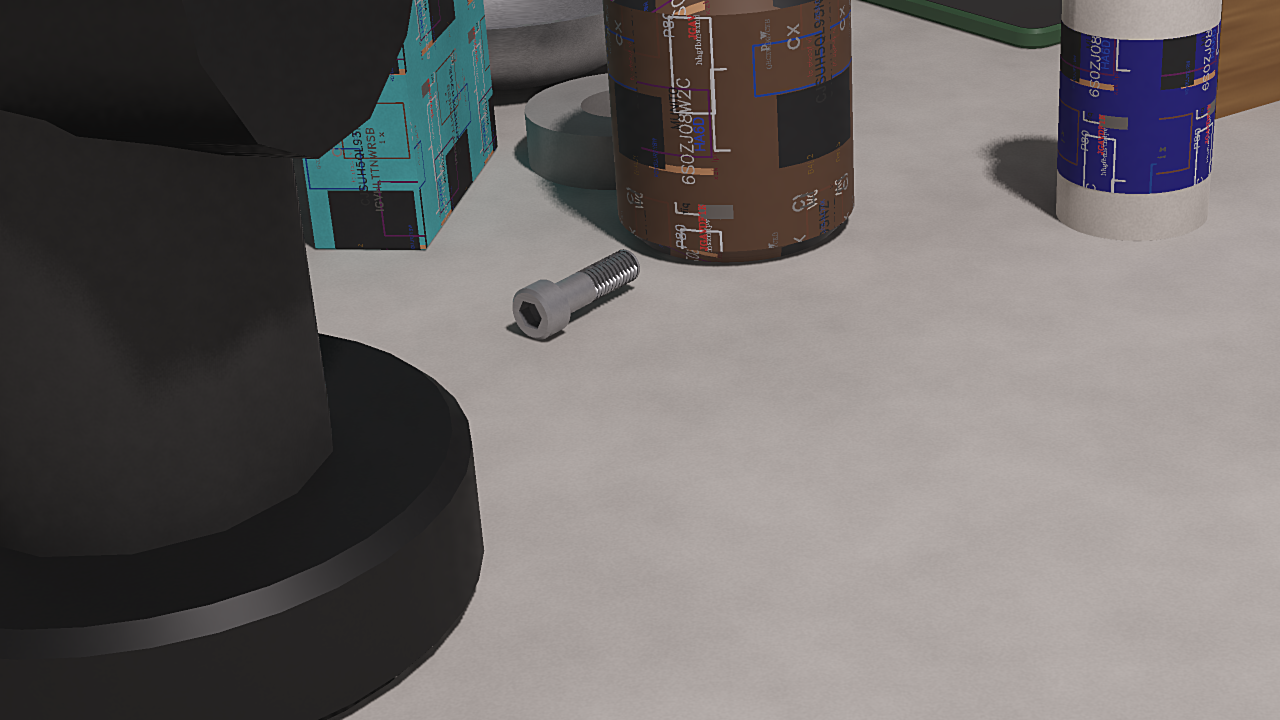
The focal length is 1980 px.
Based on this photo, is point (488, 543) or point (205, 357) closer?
point (205, 357)

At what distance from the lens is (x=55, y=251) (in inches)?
14.45

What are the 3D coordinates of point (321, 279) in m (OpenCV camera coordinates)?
(-0.098, -0.025, 0.609)

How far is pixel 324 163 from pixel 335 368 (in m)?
0.165

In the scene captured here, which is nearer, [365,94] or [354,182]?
[365,94]

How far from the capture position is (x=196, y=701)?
1.242 feet

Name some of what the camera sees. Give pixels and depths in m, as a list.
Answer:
- bolt (571, 294): 0.561 m

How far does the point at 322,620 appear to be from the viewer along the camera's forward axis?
38.6cm

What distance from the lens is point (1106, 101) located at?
581 mm

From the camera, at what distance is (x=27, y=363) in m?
0.377

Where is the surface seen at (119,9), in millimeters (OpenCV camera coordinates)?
(-85, -58, 325)

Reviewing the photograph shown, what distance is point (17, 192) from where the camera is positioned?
1.188 feet

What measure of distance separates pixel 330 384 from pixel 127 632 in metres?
0.102

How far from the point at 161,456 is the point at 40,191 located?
5.9 centimetres

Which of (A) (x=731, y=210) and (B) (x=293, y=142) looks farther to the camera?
(A) (x=731, y=210)

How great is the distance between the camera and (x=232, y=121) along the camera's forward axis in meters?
0.343

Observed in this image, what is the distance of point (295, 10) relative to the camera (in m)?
0.359

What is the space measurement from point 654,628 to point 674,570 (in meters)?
0.023
